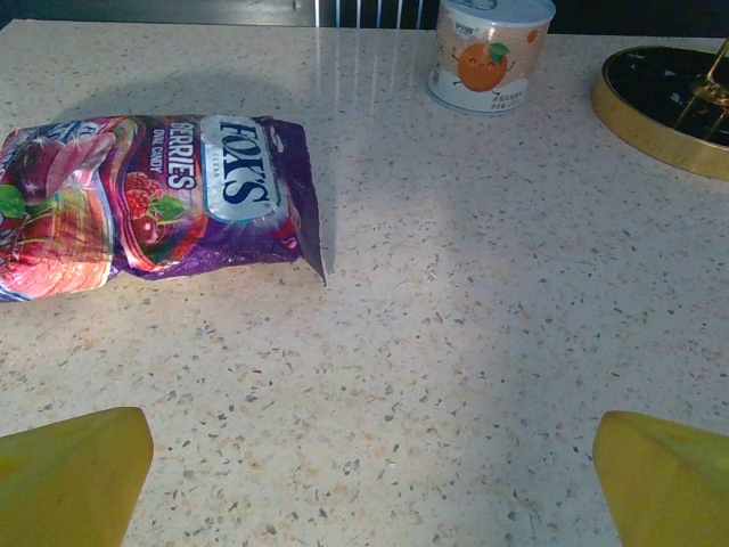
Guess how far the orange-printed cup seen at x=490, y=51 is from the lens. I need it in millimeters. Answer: 281 millimeters
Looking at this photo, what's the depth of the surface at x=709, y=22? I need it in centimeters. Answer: 42.5 centimeters
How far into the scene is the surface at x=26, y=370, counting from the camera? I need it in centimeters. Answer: 17.4 centimeters
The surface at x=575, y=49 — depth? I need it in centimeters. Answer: 39.5 centimeters
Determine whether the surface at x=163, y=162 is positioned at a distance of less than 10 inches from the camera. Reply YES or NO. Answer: YES
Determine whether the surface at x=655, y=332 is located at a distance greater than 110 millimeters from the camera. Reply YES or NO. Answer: YES
